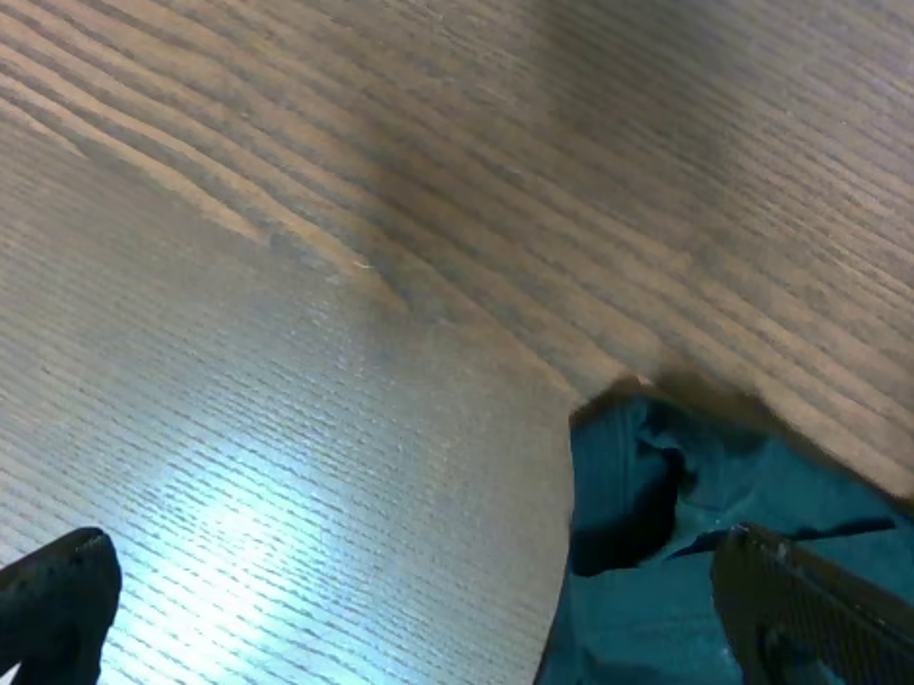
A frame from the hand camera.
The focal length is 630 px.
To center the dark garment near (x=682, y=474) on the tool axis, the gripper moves 9.5 centimeters to the right and 7.1 centimeters down.
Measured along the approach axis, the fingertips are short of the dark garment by 11.0 centimeters.
